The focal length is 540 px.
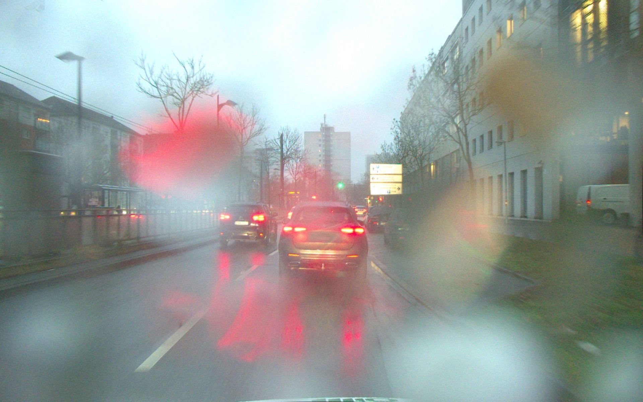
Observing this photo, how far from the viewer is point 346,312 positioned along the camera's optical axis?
1031 centimetres

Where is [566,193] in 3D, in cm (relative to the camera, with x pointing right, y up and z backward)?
(1381, 23, -3117)

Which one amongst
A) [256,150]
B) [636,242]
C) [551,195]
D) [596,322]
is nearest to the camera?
[596,322]

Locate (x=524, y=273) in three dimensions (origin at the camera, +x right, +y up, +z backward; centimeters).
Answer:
(409, -148, -1117)

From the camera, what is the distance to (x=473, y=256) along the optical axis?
15.0 meters

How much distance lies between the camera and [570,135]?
103 ft

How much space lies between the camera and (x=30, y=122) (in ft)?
233

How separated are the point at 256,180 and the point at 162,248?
4.29m

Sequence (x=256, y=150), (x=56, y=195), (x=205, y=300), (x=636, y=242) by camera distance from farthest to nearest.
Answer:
1. (x=256, y=150)
2. (x=56, y=195)
3. (x=636, y=242)
4. (x=205, y=300)

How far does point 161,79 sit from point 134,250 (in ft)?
30.5

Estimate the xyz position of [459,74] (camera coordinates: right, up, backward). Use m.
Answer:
(5.41, 4.77, -22.07)

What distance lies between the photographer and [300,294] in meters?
10.3

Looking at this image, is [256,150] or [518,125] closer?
[518,125]

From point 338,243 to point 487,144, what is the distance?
119 ft

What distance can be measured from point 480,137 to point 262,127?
20.6m

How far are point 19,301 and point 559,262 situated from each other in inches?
410

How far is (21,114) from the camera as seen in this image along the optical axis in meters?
69.2

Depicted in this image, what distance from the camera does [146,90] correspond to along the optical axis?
21865mm

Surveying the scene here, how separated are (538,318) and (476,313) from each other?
1115mm

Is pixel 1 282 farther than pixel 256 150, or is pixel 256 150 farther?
pixel 256 150

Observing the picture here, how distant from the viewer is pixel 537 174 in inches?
1294

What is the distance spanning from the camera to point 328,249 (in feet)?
34.1

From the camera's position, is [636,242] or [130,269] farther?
[130,269]
